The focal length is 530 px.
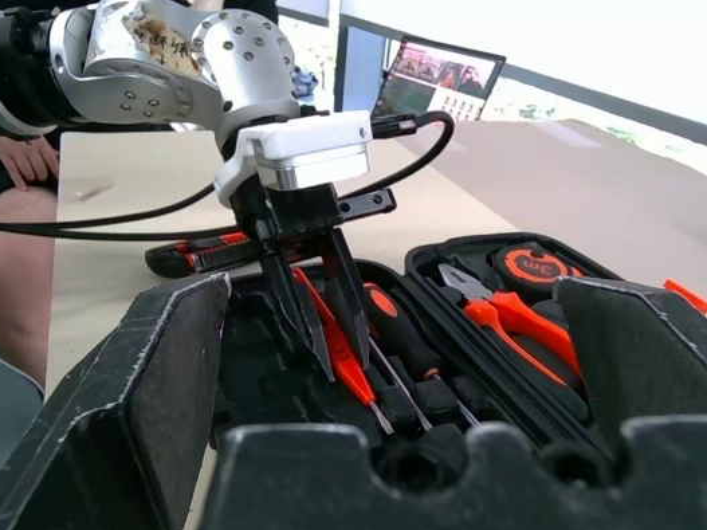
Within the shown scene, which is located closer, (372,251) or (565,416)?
(565,416)

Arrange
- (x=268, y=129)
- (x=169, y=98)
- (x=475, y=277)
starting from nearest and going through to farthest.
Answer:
(x=268, y=129) → (x=169, y=98) → (x=475, y=277)

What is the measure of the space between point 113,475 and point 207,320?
34 millimetres

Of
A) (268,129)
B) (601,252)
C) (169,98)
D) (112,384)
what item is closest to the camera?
(112,384)

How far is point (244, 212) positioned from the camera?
0.28 m

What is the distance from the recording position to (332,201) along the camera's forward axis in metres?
0.27

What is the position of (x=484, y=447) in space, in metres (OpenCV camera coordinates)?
(0.013, 0.018, 0.052)

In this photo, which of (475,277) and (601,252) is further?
(601,252)

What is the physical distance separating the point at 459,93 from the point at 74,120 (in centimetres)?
80.2

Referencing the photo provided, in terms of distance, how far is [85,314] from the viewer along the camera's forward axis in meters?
0.33

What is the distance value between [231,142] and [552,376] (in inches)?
8.16

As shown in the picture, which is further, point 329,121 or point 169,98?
point 169,98

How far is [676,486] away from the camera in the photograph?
0.151 feet

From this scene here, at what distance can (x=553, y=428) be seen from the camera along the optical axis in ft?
0.80

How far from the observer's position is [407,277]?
355 mm

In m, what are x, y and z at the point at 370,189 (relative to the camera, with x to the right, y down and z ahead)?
(0.010, -0.044, 0.316)

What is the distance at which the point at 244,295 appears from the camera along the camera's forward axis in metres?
0.32

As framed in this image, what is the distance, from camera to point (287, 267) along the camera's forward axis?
0.895 feet

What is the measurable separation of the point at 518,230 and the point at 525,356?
0.24 meters

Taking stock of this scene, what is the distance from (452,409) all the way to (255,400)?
97 millimetres

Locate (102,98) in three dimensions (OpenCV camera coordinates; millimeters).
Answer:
(-132, -87, 280)

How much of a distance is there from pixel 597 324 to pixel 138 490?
2.88 inches

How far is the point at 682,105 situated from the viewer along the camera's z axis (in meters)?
0.83
